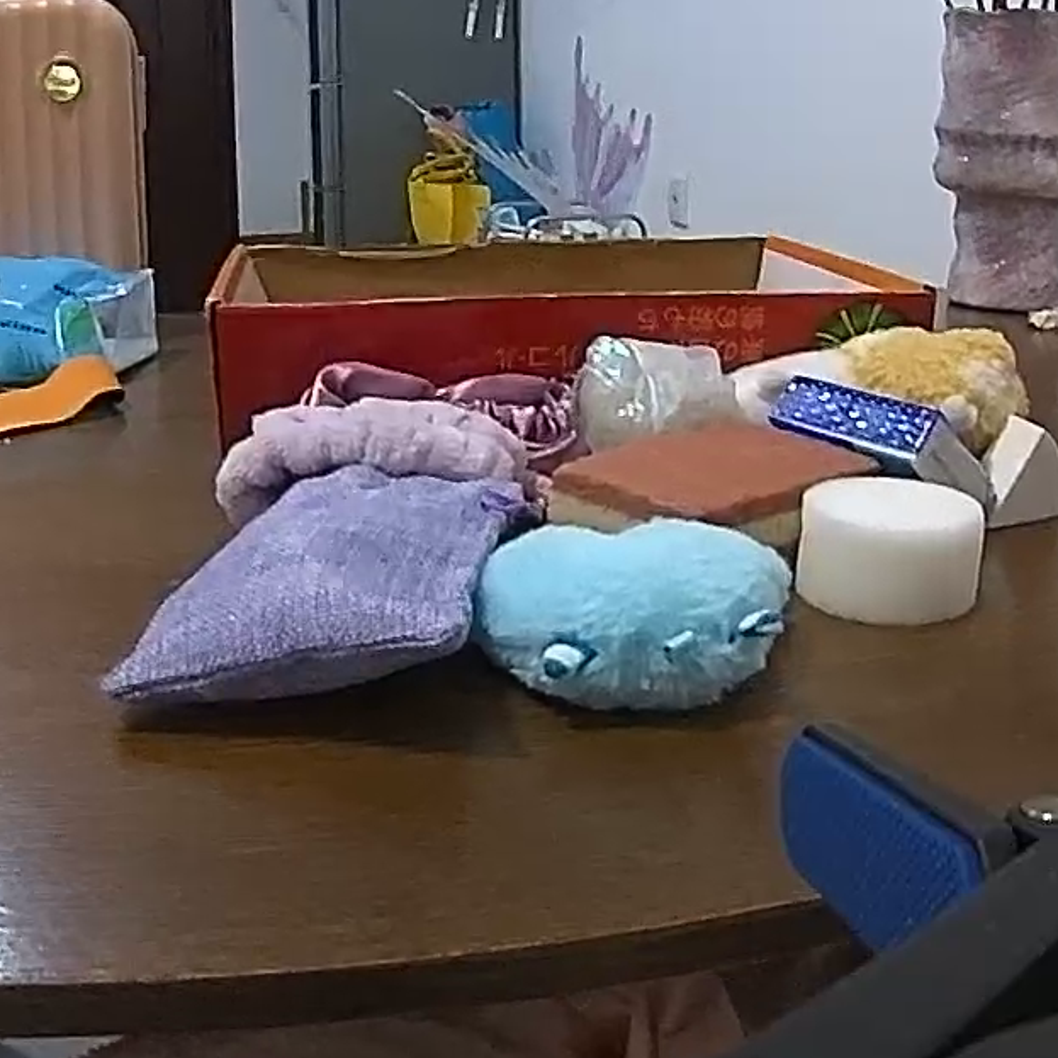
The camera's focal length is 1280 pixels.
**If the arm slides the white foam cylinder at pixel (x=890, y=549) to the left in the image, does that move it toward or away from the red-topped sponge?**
toward

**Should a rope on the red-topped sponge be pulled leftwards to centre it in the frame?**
yes

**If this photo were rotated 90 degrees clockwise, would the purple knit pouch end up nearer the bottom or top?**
top

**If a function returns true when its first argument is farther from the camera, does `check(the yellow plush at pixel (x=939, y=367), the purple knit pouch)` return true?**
yes

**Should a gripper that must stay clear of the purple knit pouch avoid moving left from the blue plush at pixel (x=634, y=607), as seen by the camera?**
yes

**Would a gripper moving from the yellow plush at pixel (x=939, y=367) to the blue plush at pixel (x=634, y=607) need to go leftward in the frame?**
yes

